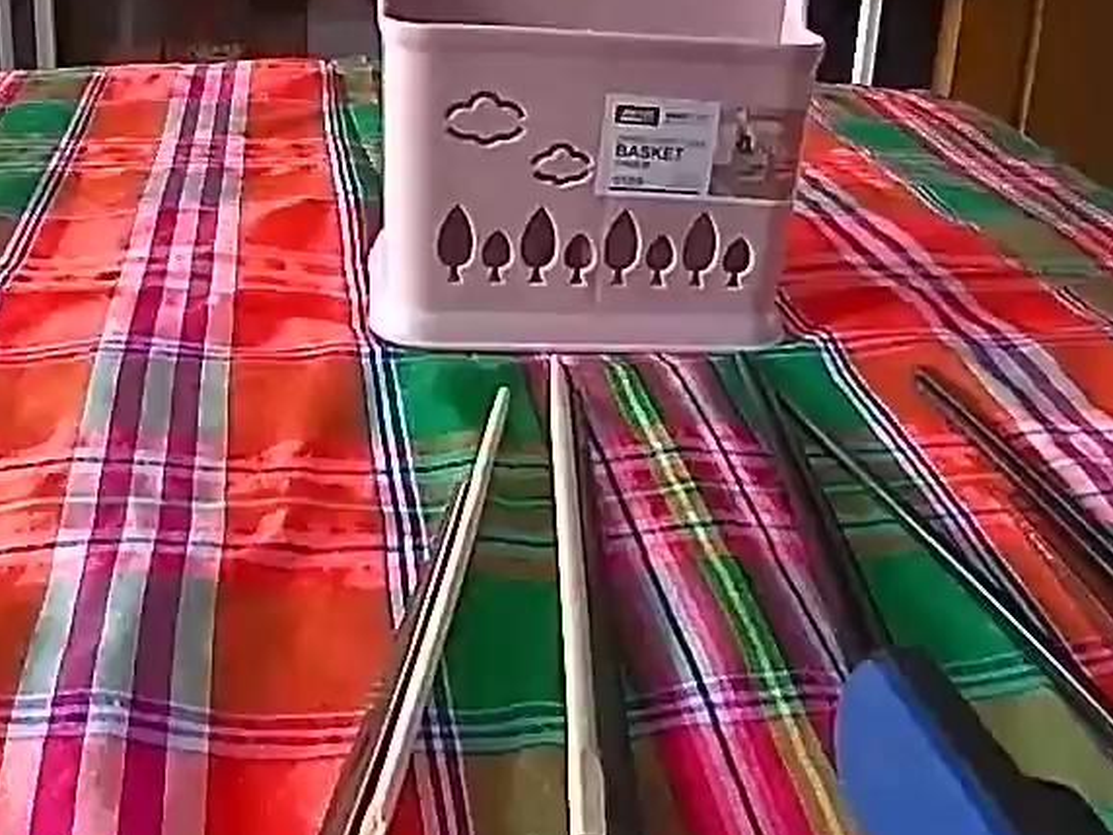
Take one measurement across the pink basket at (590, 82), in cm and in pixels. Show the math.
Actual span: about 14.0 cm
Edge pixels: (384, 125), (802, 133)
Span in pixels = sqrt((802 - 384)^2 + (133 - 125)^2) = 418 px
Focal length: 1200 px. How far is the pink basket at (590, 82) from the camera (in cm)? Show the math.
Depth = focal length * actual span / span in pixels = 1200 * 14.0 / 418 = 40.2 cm
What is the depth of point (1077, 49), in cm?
147.1
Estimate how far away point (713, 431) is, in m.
0.355
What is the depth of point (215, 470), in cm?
33.3
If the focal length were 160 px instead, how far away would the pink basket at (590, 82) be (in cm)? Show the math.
Depth = focal length * actual span / span in pixels = 160 * 14.0 / 418 = 5.4 cm
